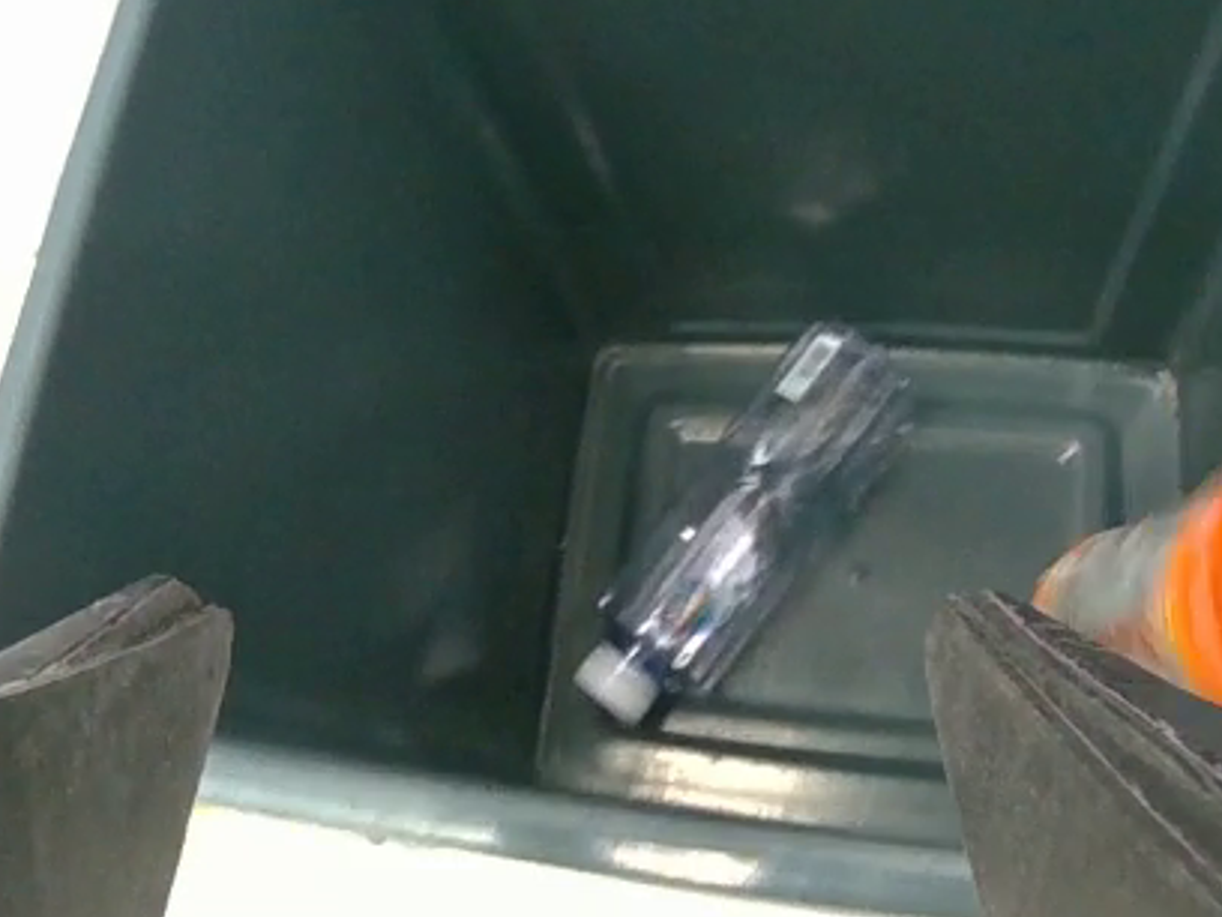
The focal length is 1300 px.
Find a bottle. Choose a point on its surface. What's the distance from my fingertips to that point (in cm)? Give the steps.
Where the fingertips would meet: at (570, 590), depth: about 14.9 cm
Bottle: at (810, 445), depth: about 55.4 cm
Forward = object depth - fingertip depth = 55.4 - 14.9 = 40.5 cm
Right of the fingertips: about 9.6 cm
Down from the fingertips: about -1.3 cm
Total distance = sqrt(forward^2 + right^2 + down^2) = sqrt(40.5^2 + 9.6^2 + (-1.3)^2) = 41.6 cm
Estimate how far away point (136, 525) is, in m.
0.285
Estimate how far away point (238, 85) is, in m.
0.318
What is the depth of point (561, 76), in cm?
43.7
